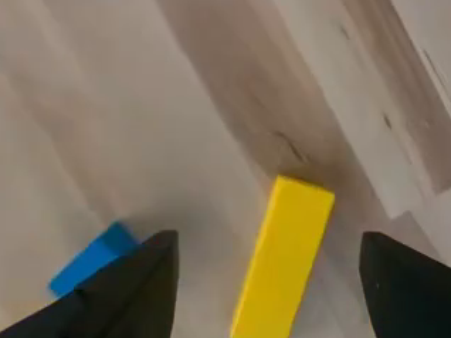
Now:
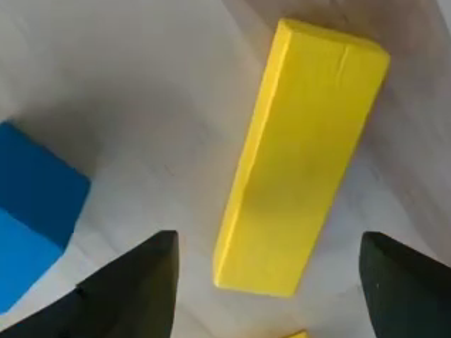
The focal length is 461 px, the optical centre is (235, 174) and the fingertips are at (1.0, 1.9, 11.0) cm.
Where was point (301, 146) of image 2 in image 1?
[287, 247]
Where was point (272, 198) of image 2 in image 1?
[270, 277]
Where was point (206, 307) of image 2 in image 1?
out of view
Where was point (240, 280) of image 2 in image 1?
[247, 336]
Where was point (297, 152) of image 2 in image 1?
[285, 251]
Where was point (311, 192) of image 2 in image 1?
[293, 275]
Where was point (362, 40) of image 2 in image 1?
[318, 186]
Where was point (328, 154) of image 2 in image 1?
[302, 253]
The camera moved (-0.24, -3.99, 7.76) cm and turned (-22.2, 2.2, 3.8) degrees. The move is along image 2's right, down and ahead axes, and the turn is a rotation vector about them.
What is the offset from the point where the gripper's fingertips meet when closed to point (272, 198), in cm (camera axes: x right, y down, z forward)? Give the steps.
Same point in image 1: (270, 277)
Lens distortion: small
With the camera's turn undone = (270, 277) rotated by (22.2, -2.2, -3.8) degrees = (253, 94)
Shift in y = 94 - 198 = -104 px
Pixels from centre = 94 - 174 = -80 px
Depth = (focal length * move down - pixels from centre * move ahead) / shift = (461 * (-3.99) - (-80) * 7.76) / (-104) = (-1839.39 - (-620.8)) / (-104) = -1218.59 / (-104) = 11.7 cm
Right of the camera = (x - centre x) * depth / focal length = (272 - 235) * 11.7 / 461 = 0.9 cm
Down from the camera = (y - centre y) * depth / focal length = (198 - 174) * 11.7 / 461 = 0.6 cm
From the fingertips = (right, down, depth) - fingertips = (0.9, 0.6, 11.7) - (1.0, 1.9, 11.0) = (-0.1, -1.3, 0.7) cm
Between the fingers? maybe
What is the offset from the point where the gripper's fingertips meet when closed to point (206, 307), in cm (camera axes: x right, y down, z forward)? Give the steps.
Same point in image 1: out of view, so can't triangulate
Depth by eye ~ 15.4 cm
Right of the camera = (x - centre x) * depth / focal length = (206 - 235) * 15.4 / 461 = -1.0 cm
Down from the camera = (y - centre y) * depth / focal length = (307 - 174) * 15.4 / 461 = 4.4 cm
From the fingertips = (right, down, depth) - fingertips = (-1.0, 4.4, 15.4) - (1.0, 1.9, 11.0) = (-2.0, 2.5, 4.4) cm
Between the fingers? no
